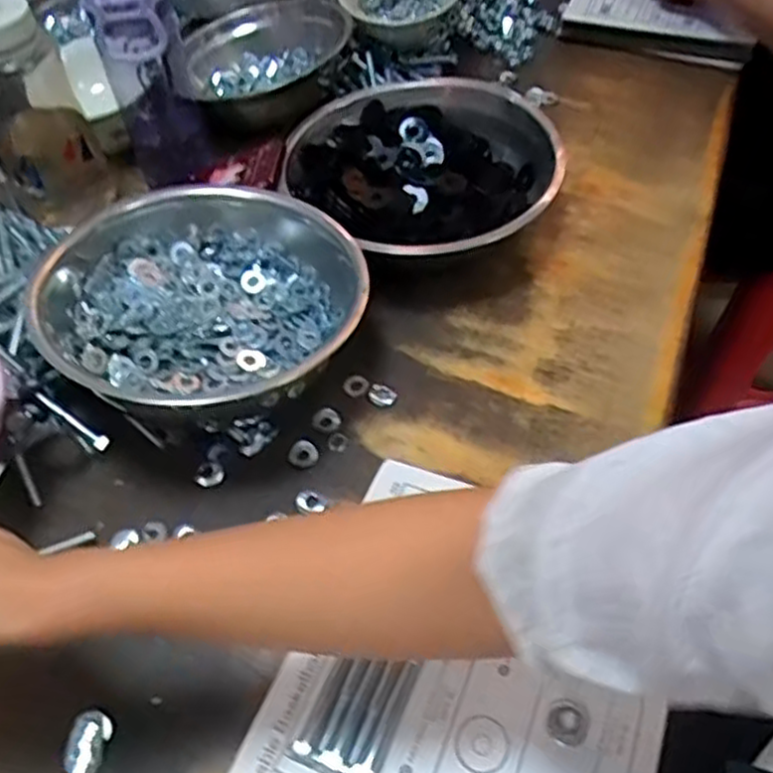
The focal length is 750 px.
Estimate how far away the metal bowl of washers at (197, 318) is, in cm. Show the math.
Edges: (25, 299), (368, 299)
Physical size ≈ 27.4 cm
Apparent size = 368 - 25 = 343 px
Depth = focal length · physical size / apparent size = 750 · 27.4 / 343 = 59.9 cm
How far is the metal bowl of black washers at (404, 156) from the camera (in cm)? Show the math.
Edges: (278, 186), (564, 152)
Physical size ≈ 27.4 cm
Apparent size = √((564 - 278)² + (186 - 152)²) = 288 px
Depth = focal length · physical size / apparent size = 750 · 27.4 / 288 = 71.4 cm
